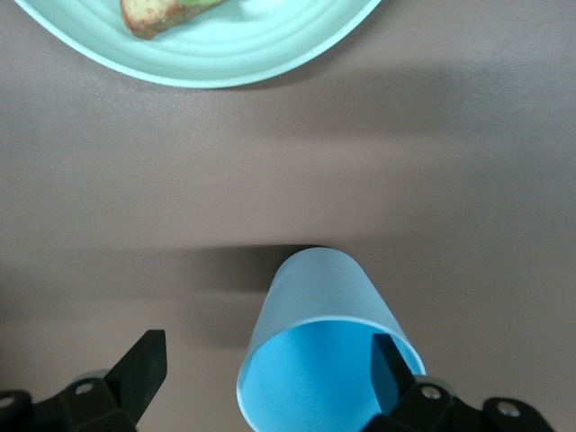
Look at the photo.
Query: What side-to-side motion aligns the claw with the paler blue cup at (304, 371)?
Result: 1.8 cm to the right
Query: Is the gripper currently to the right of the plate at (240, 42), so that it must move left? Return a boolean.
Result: true
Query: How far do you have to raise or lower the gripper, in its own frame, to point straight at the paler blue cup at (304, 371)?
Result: 2.4 cm down
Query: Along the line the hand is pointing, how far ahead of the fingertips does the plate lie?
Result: 1.1 cm
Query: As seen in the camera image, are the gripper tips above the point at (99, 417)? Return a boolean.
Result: true
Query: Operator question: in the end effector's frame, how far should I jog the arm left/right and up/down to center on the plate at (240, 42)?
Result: 1.3 cm to the left; 14.5 cm up
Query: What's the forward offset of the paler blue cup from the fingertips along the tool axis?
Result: 2.6 cm
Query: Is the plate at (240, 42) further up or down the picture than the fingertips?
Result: up
